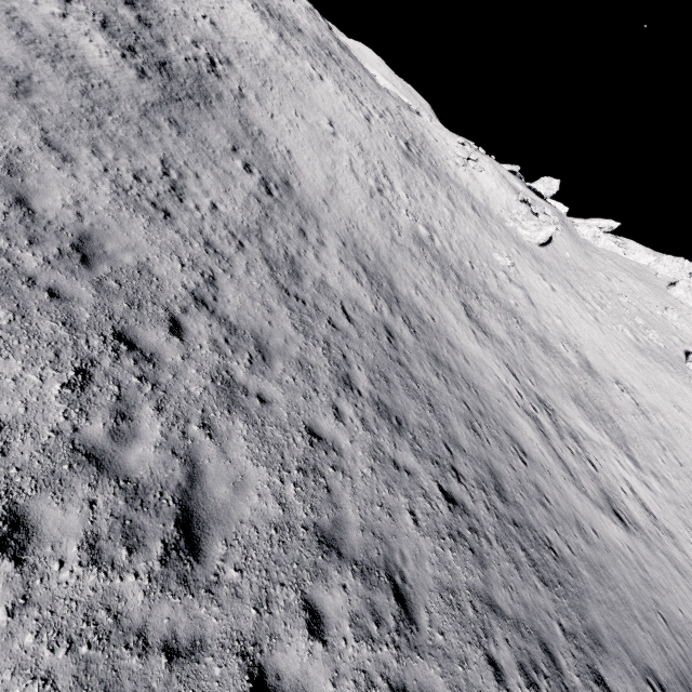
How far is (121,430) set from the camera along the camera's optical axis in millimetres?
5371

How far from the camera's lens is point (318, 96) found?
24438 millimetres

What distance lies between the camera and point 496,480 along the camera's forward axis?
35.6 ft

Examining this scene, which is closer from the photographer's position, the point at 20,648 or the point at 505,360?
the point at 20,648

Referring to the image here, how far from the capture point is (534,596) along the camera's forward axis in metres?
8.51

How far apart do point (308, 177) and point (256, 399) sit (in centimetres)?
1309

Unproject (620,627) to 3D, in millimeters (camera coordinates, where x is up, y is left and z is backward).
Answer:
(-7918, -7705, -9727)

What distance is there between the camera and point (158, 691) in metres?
3.91

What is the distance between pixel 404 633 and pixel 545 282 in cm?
3166

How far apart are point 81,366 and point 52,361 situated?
1.22 feet

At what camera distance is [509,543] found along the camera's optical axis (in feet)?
30.3

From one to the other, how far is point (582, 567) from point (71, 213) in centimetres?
1653

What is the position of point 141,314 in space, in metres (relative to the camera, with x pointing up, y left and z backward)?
(0.64, 4.10, -6.92)

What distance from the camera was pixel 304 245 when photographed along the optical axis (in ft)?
42.2

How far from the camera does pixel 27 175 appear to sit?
24.0ft

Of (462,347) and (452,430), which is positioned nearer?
(452,430)

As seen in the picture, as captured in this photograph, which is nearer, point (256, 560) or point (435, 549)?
point (256, 560)

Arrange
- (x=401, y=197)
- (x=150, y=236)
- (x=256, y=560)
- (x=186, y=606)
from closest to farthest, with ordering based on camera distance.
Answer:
(x=186, y=606)
(x=256, y=560)
(x=150, y=236)
(x=401, y=197)

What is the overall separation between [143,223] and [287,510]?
7.52 meters

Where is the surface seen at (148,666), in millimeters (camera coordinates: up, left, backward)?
(-3695, 2275, -3988)

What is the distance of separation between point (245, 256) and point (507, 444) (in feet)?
36.9

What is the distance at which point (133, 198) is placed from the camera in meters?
8.84

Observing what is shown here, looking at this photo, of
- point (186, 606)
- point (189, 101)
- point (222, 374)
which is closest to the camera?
point (186, 606)
